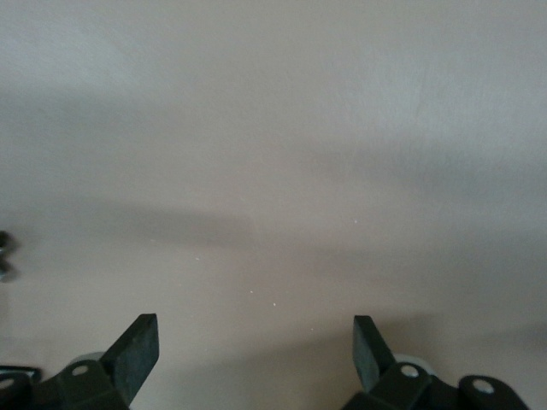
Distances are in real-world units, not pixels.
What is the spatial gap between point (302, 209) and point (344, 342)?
0.487 ft

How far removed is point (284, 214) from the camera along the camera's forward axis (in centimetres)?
29.2

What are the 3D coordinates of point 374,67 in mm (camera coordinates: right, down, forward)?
(78, -112, 261)

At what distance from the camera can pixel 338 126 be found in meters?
0.273

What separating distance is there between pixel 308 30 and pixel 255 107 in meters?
0.070

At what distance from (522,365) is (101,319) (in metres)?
0.440

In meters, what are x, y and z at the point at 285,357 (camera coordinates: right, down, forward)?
(0.010, 0.152, 0.336)

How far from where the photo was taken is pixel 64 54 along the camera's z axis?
0.246 m

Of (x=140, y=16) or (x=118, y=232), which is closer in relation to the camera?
(x=140, y=16)

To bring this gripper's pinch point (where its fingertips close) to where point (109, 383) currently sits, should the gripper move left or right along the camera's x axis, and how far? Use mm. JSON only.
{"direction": "left", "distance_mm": 43}

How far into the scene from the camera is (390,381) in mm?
103

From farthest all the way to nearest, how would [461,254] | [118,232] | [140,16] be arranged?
[461,254]
[118,232]
[140,16]

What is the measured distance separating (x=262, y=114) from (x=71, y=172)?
165mm

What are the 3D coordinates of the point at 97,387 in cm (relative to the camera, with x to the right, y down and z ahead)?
(-5.4, 5.4, 9.9)

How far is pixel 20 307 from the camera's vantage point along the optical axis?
30.3cm

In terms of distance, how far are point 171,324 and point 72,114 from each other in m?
0.203

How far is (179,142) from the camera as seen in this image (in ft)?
0.882

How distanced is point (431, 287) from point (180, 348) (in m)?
0.254

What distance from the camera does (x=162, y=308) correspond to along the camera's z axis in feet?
1.023

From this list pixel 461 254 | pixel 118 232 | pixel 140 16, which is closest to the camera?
pixel 140 16

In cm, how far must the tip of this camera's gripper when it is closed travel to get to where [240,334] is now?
17.4

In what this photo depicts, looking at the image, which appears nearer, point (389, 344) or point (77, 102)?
point (77, 102)

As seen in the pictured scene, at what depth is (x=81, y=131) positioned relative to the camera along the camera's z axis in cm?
26.2

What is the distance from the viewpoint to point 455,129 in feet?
0.914

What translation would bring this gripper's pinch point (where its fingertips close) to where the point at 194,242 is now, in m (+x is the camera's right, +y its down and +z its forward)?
(-0.062, -0.032, 0.130)

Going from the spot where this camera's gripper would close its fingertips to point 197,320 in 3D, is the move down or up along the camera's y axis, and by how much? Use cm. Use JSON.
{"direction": "down", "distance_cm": 4.6}

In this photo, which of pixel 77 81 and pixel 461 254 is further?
pixel 461 254
